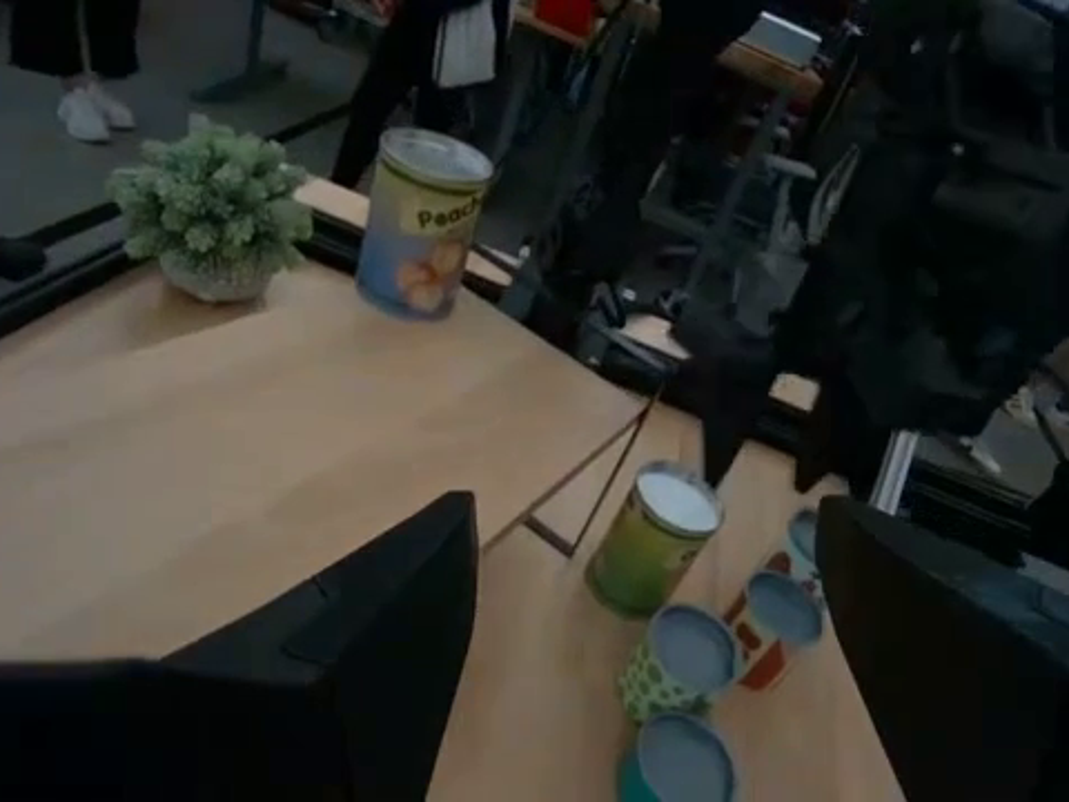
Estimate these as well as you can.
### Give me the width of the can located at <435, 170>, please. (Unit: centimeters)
about 6.4 centimeters

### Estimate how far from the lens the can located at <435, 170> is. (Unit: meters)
about 0.418 meters

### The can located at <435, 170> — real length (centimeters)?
about 11.7 centimeters

